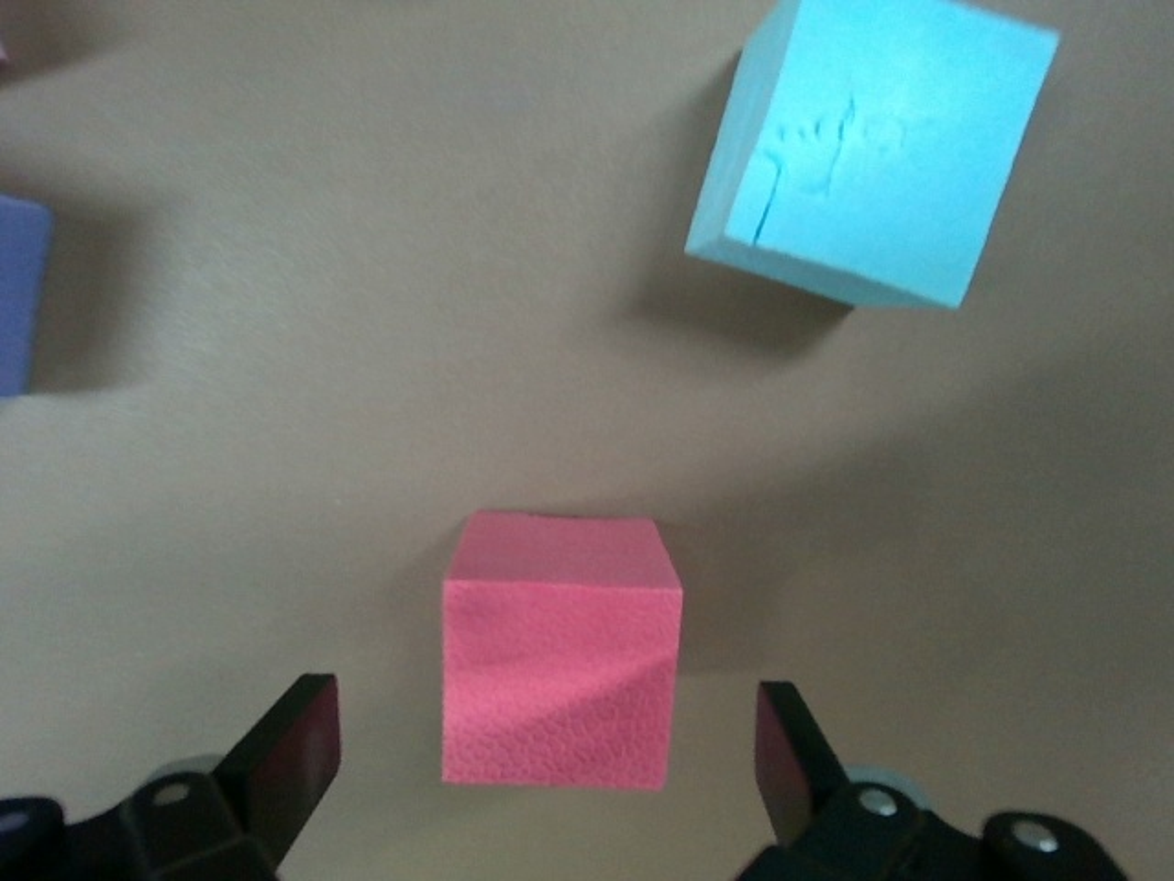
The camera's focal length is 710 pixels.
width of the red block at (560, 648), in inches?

around 2.3 in

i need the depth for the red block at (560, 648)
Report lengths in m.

around 0.182 m

